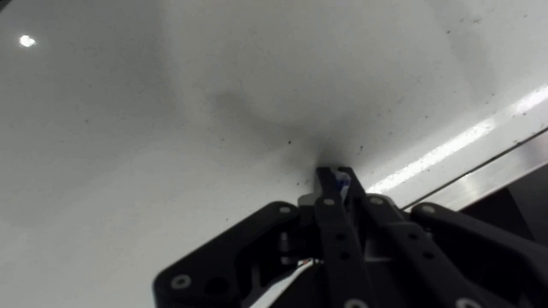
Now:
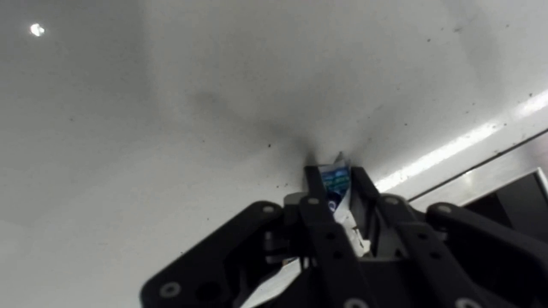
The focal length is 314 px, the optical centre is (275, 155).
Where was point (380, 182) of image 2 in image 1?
[397, 176]
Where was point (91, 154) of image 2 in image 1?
[107, 157]
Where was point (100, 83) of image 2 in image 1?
[117, 84]
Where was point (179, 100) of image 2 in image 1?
[198, 99]
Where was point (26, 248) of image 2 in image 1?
[36, 256]
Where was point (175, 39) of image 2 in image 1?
[194, 39]
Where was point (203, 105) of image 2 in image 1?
[222, 104]
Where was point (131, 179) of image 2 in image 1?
[148, 180]
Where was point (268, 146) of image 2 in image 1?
[288, 143]
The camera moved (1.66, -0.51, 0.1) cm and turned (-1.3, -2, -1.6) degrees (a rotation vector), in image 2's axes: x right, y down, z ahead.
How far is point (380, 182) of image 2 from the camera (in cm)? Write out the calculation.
In image 1: (397, 176)
Lens distortion: small
Without the rotation = (397, 176) rotated by (1.3, 2, 1.6) degrees = (409, 173)
Disparity in x = 409 - 380 = 29 px
Pixels from centre = 409 - 275 = 134 px
Depth = (focal length × move right - pixels from centre × move ahead) / disparity = (314 × 1.66 - 134 × 0.1) / 29 = (521.24 - 13.4) / 29 = 507.84 / 29 = 17.5 cm
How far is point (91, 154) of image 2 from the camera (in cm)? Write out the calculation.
In image 1: (107, 157)
Lens distortion: small
Without the rotation = (107, 157) rotated by (1.3, 2, 1.6) degrees = (121, 145)
Disparity in x = 121 - 91 = 30 px
Pixels from centre = 121 - 275 = -154 px
Depth = (focal length × move right - pixels from centre × move ahead) / disparity = (314 × 1.66 - (-154) × 0.1) / 30 = (521.24 - (-15.4)) / 30 = 536.64 / 30 = 17.9 cm
